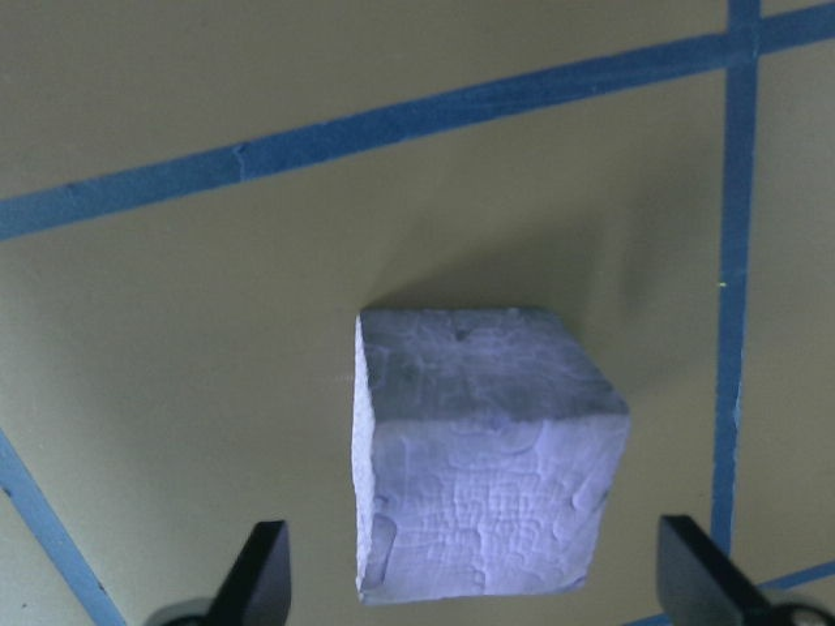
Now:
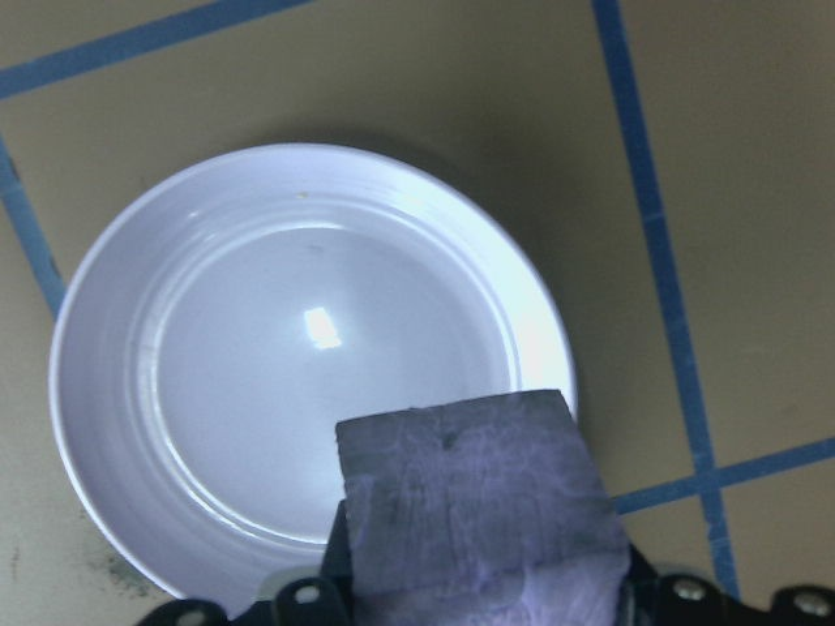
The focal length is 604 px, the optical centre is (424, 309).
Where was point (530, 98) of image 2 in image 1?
out of view
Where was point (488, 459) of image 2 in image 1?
moved
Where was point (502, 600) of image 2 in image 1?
moved
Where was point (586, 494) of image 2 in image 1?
moved
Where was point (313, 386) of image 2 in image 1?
out of view
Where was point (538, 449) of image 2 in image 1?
moved
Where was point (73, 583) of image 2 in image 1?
out of view
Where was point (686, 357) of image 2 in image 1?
out of view
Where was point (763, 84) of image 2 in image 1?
out of view
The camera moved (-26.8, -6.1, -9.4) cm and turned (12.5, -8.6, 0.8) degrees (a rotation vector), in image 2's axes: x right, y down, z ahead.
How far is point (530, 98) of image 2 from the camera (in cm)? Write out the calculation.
Same point in image 1: out of view, so can't triangulate
Depth by eye ≈ 23.0 cm
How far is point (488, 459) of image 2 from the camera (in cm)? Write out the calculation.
Same point in image 1: it moved, so can't triangulate
Depth by eye ≈ 14.2 cm
